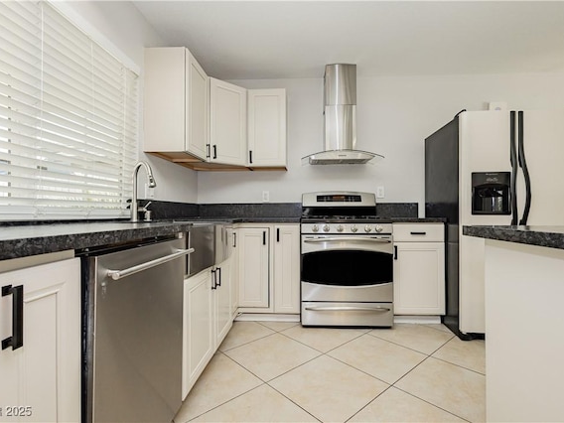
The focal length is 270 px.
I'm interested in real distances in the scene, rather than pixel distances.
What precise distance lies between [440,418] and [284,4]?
2563 millimetres

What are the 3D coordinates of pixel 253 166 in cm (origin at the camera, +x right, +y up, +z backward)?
(-28, 45, -276)

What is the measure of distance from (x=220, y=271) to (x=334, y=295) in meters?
0.99

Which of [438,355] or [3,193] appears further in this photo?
[438,355]

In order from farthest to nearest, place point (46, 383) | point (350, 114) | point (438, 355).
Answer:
point (350, 114) → point (438, 355) → point (46, 383)

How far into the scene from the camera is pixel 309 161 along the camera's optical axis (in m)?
2.88

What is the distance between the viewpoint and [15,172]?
3.84 feet

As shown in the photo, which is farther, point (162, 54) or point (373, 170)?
point (373, 170)

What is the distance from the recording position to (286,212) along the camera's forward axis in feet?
9.81

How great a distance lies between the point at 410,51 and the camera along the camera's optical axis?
2.42 m

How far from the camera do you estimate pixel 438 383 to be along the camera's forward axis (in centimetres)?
150

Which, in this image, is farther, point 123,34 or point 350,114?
point 350,114

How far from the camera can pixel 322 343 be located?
6.61 ft

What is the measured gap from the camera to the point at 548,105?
2.75 metres

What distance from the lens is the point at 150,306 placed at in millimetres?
1009

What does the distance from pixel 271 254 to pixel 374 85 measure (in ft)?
6.88

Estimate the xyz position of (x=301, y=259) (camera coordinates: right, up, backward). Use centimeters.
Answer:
(17, -41, -232)

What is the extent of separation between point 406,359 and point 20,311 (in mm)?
1946

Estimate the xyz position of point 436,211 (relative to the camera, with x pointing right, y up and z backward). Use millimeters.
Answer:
(1451, 4, -2515)

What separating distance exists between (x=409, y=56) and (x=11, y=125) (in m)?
2.86

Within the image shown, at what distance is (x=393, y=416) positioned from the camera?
1263 millimetres

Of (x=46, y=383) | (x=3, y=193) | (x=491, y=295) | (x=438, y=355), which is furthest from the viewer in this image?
(x=438, y=355)

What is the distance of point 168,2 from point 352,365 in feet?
8.78
